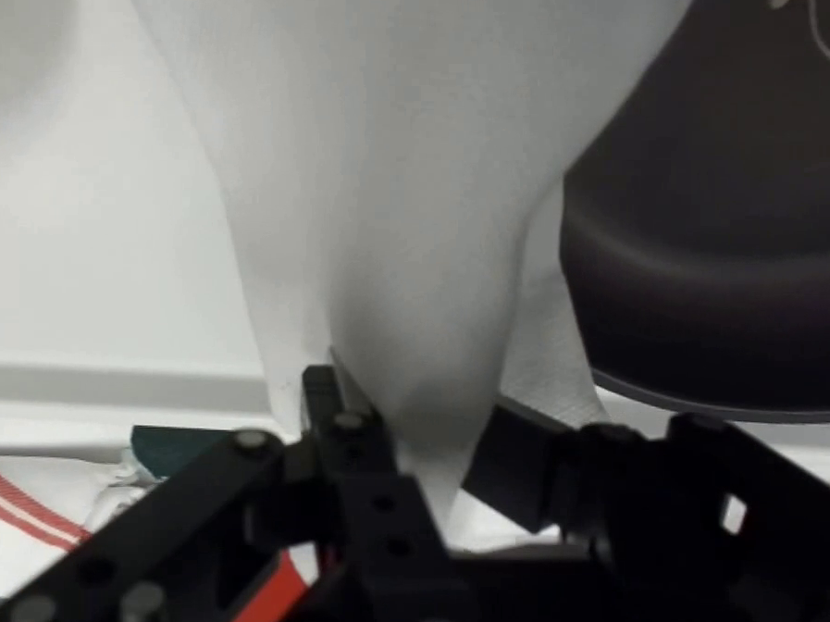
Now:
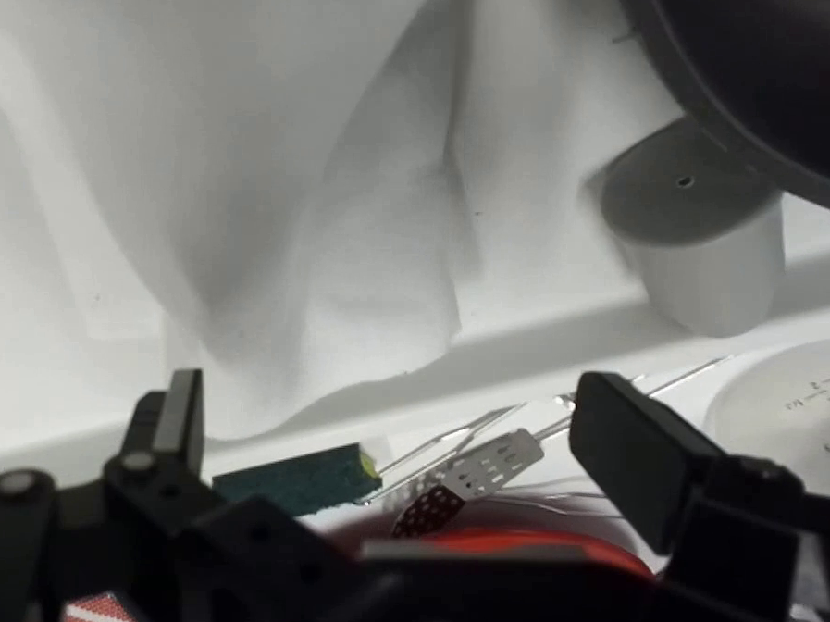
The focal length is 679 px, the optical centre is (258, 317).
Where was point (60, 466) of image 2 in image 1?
[23, 384]
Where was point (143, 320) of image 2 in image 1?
[118, 297]
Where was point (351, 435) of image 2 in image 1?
[240, 423]
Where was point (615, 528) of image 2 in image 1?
hidden
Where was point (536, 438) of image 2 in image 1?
hidden
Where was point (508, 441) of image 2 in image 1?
hidden
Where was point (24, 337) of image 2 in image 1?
[29, 283]
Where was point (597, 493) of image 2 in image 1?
hidden
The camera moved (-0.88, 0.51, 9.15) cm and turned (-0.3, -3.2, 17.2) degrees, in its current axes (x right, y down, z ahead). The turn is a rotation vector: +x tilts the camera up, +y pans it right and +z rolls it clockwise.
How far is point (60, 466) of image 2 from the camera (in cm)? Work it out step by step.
In image 1: (23, 384)
Lens distortion: small
Without the rotation = (23, 384) rotated by (0.3, 3.2, -17.2) degrees = (93, 439)
Disparity in x = 93 - 60 = 33 px
Pixels from centre = 93 - 258 = -165 px
Depth = (focal length * move right - pixels from centre * move ahead) / disparity = (679 * (-0.88) - (-165) * 9.15) / 33 = (-597.52 - (-1509.75)) / 33 = 912.23 / 33 = 27.6 cm
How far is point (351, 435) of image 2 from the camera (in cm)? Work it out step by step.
In image 1: (240, 423)
Lens distortion: small
Without the rotation = (240, 423) rotated by (0.3, 3.2, -17.2) degrees = (309, 414)
Disparity in x = 309 - 351 = -42 px
Pixels from centre = 309 - 258 = 51 px
Depth = (focal length * move right - pixels from centre * move ahead) / disparity = (679 * (-0.88) - 51 * 9.15) / (-42) = (-597.52 - 466.65) / (-42) = -1064.17 / (-42) = 25.3 cm
